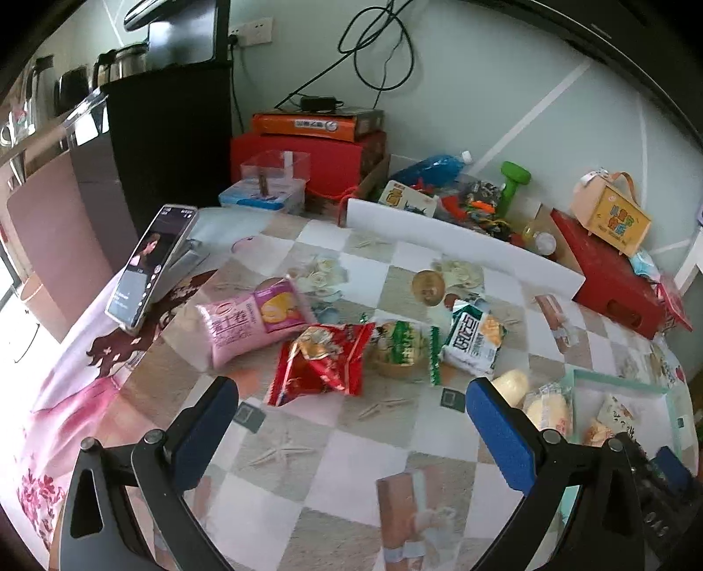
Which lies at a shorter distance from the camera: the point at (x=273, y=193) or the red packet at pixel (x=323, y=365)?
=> The red packet at pixel (x=323, y=365)
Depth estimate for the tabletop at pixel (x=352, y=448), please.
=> About 18.2 cm
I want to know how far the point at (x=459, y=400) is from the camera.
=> About 21.6 cm
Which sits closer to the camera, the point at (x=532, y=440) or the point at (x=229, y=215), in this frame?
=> The point at (x=532, y=440)
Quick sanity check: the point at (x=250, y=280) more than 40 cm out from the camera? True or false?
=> False
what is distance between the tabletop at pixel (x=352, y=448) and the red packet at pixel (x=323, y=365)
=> About 7.0 cm
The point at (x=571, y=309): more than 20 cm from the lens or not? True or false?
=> True
